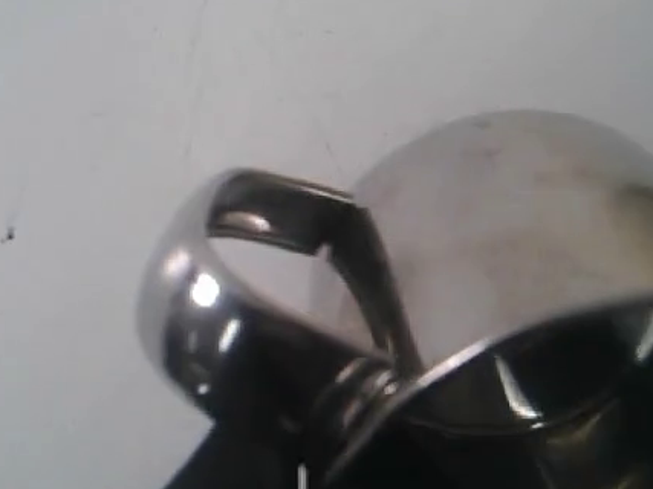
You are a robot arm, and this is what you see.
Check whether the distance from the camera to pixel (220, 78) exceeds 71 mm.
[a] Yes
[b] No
a
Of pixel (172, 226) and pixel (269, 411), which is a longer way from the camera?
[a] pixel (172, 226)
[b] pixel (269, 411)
a
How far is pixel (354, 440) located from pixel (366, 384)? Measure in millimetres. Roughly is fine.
7 mm
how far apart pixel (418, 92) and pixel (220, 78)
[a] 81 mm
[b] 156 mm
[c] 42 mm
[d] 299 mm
c
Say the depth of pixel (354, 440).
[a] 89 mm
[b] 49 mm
a
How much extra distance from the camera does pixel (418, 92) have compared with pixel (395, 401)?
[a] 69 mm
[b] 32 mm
a
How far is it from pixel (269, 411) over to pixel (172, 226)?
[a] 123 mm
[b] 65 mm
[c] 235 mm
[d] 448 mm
b
